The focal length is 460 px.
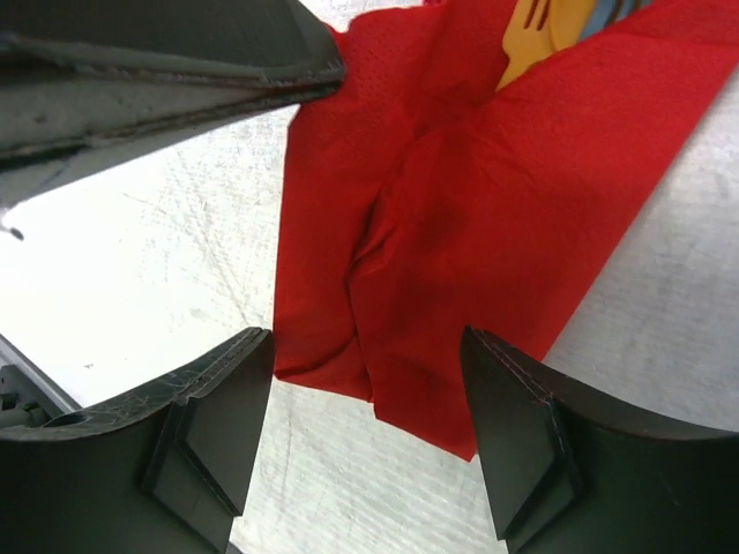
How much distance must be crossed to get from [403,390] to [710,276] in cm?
10.3

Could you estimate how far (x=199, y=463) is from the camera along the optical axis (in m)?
0.086

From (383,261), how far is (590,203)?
65 millimetres

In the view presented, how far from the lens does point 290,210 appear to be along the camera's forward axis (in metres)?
0.123

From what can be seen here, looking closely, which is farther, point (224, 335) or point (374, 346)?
point (224, 335)

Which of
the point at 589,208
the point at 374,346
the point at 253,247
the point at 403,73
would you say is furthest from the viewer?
the point at 253,247

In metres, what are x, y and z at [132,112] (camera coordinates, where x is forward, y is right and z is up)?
(0.066, -0.035, 0.024)

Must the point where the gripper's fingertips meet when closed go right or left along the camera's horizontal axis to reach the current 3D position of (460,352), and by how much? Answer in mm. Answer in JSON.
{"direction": "right", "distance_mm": 34}

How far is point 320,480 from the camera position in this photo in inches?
8.53

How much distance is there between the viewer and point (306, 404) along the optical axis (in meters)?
0.221

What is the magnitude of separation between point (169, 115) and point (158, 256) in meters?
0.246

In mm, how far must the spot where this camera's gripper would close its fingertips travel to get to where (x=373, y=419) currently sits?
66

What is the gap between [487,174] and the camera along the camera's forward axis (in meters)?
0.145

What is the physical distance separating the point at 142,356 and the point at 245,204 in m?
0.144

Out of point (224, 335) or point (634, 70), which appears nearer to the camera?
point (634, 70)

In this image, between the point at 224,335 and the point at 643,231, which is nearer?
the point at 643,231

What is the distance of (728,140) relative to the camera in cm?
12.6

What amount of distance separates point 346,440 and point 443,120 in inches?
5.65

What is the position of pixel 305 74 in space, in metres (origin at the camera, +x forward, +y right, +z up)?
(0.090, -0.012, 0.040)

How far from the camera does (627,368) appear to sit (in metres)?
0.142

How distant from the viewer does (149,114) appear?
70 mm

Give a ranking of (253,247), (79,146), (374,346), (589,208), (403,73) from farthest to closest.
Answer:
(253,247)
(374,346)
(589,208)
(403,73)
(79,146)

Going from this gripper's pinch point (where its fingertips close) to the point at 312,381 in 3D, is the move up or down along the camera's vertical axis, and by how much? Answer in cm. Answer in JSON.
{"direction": "down", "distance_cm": 1.9}

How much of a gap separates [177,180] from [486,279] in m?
0.217

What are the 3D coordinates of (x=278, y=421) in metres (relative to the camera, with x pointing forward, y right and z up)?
(0.233, -0.045, -0.075)

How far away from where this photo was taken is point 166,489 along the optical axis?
0.236 feet

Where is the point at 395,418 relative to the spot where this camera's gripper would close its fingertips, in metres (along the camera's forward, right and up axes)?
(0.024, 0.014, -0.036)
